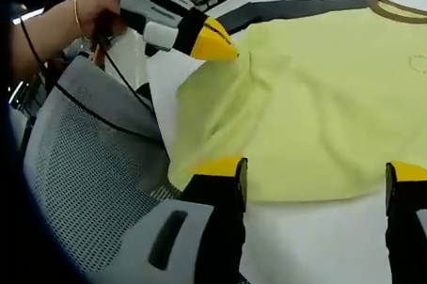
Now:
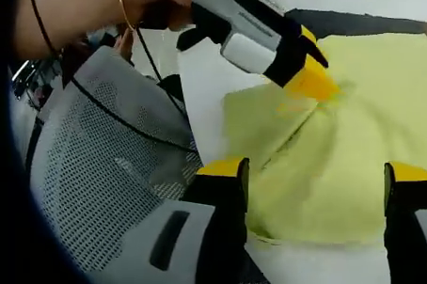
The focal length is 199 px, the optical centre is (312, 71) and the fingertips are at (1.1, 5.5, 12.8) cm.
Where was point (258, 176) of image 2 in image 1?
[203, 145]
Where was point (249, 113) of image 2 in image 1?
[198, 97]
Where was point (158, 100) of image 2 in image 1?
[127, 98]
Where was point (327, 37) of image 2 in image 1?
[270, 21]
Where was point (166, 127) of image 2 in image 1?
[136, 121]
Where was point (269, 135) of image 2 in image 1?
[213, 111]
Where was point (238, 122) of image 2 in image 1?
[188, 106]
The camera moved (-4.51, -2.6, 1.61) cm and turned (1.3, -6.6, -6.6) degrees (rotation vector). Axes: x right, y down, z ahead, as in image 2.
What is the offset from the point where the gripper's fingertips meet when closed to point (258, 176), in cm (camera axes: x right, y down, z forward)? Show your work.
Same point in image 1: (203, 145)
Lens distortion: too large to triangulate
Depth by eye: about 16.1 cm
Right of the camera: about -5.0 cm
Down from the camera: about 9.7 cm
From the fingertips = (right, down, depth) - fingertips = (-5.0, 9.7, 16.1) - (1.1, 5.5, 12.8) = (-6.1, 4.2, 3.3) cm
If I closed now, would that point be between the fingertips? no
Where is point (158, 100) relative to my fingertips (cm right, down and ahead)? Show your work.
Same point in image 1: (127, 98)
Lens distortion: too large to triangulate
Depth by eye: about 22.1 cm
Right of the camera: about -22.2 cm
Down from the camera: about 4.1 cm
From the fingertips = (right, down, depth) - fingertips = (-22.2, 4.1, 22.1) - (1.1, 5.5, 12.8) = (-23.3, -1.4, 9.3) cm
If I closed now, would that point be between the fingertips? no
